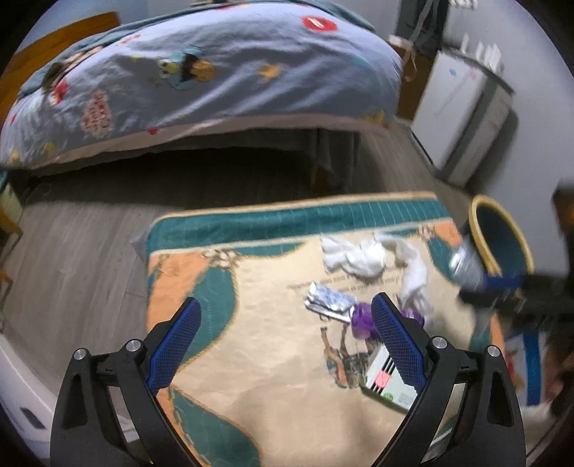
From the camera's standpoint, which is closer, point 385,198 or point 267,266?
point 267,266

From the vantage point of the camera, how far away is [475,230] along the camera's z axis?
0.998 ft

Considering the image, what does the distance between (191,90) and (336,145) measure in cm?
37.5

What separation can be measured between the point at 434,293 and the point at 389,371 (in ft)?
0.489

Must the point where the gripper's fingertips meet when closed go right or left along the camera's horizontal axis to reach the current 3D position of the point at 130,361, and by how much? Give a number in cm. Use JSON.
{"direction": "left", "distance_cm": 5.6}

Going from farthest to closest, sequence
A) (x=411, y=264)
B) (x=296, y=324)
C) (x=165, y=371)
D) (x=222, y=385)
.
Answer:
1. (x=411, y=264)
2. (x=296, y=324)
3. (x=222, y=385)
4. (x=165, y=371)

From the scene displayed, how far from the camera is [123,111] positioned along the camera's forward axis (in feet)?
1.303

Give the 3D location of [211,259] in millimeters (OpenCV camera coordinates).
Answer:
(-97, 28, 267)

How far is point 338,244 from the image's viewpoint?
29.0cm

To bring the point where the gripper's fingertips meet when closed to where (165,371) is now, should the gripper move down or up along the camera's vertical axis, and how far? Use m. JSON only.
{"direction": "down", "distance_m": 0.018}

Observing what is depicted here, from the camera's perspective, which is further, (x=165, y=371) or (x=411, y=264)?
(x=411, y=264)

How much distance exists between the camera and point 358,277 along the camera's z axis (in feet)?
0.891

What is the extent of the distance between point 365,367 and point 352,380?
22mm

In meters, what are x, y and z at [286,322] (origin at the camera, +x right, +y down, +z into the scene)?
(-0.002, 0.094, 0.234)

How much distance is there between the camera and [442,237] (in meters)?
0.319

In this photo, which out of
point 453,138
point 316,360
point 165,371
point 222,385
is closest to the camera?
point 165,371

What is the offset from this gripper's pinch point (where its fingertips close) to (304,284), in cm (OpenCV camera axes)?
(2.0, 2.2, 13.1)

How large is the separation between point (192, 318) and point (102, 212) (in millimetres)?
763

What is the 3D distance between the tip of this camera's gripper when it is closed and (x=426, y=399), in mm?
99

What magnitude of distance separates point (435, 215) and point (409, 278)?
0.183 meters

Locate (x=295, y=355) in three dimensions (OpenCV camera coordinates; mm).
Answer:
(8, 126, 213)

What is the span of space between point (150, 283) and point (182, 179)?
0.522 metres

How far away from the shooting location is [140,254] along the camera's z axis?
311 millimetres

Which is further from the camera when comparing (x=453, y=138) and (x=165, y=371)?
(x=453, y=138)

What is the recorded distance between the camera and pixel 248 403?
0.177 meters

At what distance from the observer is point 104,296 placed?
0.420 m

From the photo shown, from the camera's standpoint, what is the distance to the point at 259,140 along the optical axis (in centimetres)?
51.8
